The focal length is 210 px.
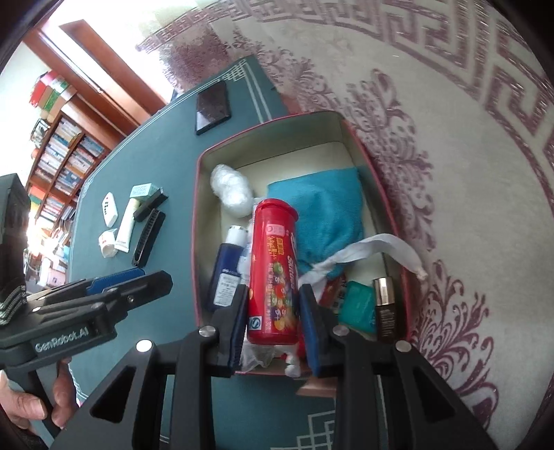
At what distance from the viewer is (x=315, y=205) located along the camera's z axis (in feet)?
0.50

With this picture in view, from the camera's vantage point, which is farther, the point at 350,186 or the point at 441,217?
the point at 350,186

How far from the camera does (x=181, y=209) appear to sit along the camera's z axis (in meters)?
0.30

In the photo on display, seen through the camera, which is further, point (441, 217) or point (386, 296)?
point (386, 296)

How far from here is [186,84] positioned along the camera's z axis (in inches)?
17.62

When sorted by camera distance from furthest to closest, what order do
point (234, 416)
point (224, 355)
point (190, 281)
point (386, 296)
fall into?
point (190, 281)
point (234, 416)
point (386, 296)
point (224, 355)

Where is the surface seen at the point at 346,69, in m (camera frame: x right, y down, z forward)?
(0.052, -0.116, 0.111)

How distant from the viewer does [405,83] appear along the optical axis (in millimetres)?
66

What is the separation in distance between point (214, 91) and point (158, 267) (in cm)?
36.1

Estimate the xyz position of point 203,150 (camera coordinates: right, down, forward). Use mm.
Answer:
(-112, -141, 323)

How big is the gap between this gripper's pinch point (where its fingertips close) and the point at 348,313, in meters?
0.08

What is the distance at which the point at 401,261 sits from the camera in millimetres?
129

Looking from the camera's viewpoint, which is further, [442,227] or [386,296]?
[386,296]

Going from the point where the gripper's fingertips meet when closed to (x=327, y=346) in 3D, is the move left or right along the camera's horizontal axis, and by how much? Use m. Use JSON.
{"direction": "right", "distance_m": 0.020}

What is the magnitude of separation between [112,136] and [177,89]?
107.8cm

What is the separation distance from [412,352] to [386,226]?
118 millimetres

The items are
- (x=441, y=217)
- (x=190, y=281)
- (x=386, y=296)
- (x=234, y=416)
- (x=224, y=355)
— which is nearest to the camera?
(x=224, y=355)

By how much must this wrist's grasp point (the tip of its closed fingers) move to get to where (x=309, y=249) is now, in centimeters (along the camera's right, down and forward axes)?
(2.5, -2.8, 1.6)

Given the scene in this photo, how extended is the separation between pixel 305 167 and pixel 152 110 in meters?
2.59

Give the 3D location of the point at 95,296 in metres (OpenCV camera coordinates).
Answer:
(-0.099, 0.034, 0.087)

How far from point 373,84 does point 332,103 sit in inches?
3.82

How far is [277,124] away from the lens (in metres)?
0.21

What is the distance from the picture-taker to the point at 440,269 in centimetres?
10.3

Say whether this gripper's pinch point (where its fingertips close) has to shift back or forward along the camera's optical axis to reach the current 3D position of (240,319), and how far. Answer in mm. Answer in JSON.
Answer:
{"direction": "back", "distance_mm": 39}

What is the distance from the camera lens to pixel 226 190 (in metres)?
0.22

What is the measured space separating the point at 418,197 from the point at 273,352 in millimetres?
152

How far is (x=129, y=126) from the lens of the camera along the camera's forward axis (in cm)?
117.7
